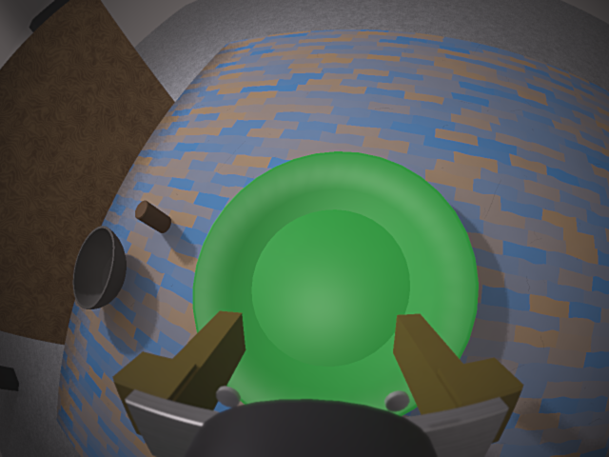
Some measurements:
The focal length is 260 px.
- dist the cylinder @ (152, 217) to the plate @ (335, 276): 206 mm
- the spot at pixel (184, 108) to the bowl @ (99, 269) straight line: 293 mm
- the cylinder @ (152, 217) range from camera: 261 mm
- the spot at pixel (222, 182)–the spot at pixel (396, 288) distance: 218 mm
